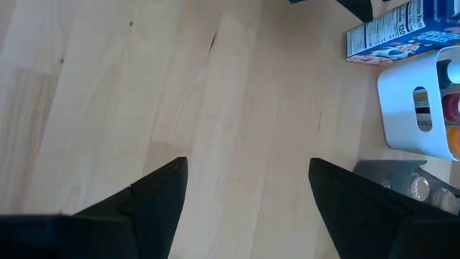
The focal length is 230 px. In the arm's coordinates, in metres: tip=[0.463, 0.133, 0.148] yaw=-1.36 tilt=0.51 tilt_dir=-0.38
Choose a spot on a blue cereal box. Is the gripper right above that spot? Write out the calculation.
Blue cereal box: pixel (415, 29)
Where the gripper would land: (195, 151)
Error right in the picture ≈ 0.203 m
Error up in the picture ≈ 0.125 m
Picture right, in the arm's axes = (cos(yaw), sin(yaw)) = (cos(-1.36), sin(-1.36)) = (0.209, -0.978)
Picture up, in the arm's axes = (-sin(yaw), cos(yaw)) = (0.978, 0.209)
Move = error right · picture right + error up · picture up = 0.203 · (0.209, -0.978) + 0.125 · (0.978, 0.209) = (0.165, -0.172) m
New position = tip + move = (0.463, 0.133) + (0.165, -0.172) = (0.628, -0.039) m
Distance to move = √(0.165² + (-0.172)²) = 0.238 m
Lined up (within 0.02 m)? 0.238 ≥ 0.02, so no
